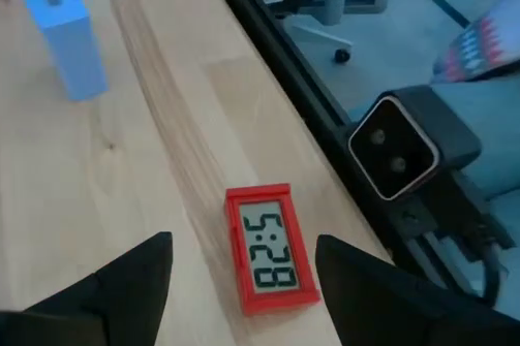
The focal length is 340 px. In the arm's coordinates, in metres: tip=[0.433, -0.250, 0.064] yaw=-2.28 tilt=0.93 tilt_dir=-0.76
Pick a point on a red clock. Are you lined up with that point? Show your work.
Red clock: at (271, 248)
Going straight down, the gripper lands at: (224, 300)
Gap right in the picture ≈ 0.023 m
Gap up in the picture ≈ 0.022 m
Picture right, in the arm's axes = (cos(yaw), sin(yaw)) = (cos(-2.28), sin(-2.28)) = (-0.651, -0.759)
Picture up, in the arm's axes = (-sin(yaw), cos(yaw)) = (0.759, -0.651)
Move = gap right · picture right + gap up · picture up = 0.023 · (-0.651, -0.759) + 0.022 · (0.759, -0.651) = (0.002, -0.032) m
New position = tip + move = (0.433, -0.250) + (0.002, -0.032) = (0.435, -0.282) m
Distance to move = √(0.002² + (-0.032)²) = 0.032 m
Lined up (within 0.02 m)? 0.032 ≥ 0.02, so no
